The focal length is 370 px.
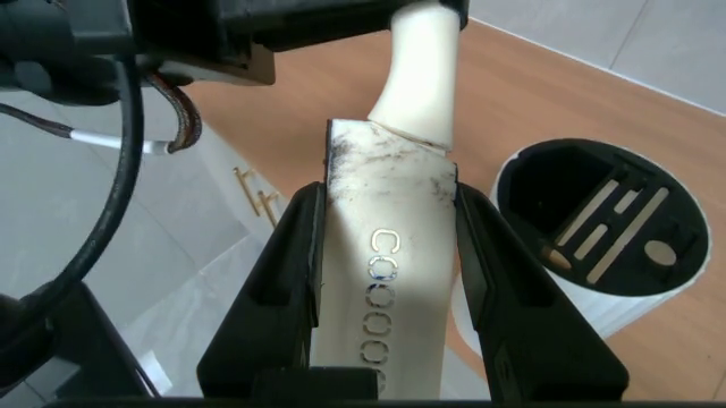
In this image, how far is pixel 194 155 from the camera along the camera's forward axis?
106.5cm

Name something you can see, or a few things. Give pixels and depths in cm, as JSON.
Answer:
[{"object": "blade", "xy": [390, 227], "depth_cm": 13.1}]

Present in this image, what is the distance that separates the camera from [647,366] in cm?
40.0

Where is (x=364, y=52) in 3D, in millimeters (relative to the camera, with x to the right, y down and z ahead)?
(9, -344, 837)

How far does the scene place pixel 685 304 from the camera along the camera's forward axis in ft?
1.45

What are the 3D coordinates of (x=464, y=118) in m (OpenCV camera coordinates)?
(0.188, -0.155, 0.669)

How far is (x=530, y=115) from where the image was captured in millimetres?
672

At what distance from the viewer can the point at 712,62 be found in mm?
570

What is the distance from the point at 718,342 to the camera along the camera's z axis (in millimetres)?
413

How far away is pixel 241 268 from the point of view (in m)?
1.38

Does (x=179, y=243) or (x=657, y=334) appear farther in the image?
(x=179, y=243)

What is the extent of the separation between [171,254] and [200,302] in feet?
0.71

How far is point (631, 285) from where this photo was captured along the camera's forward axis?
25.4 cm

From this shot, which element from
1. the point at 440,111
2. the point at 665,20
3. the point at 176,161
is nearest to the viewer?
the point at 440,111

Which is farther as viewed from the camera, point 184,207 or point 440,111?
point 184,207

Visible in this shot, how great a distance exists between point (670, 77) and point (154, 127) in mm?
1135

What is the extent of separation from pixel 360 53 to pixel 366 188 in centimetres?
77.7

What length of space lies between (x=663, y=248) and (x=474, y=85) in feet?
1.74
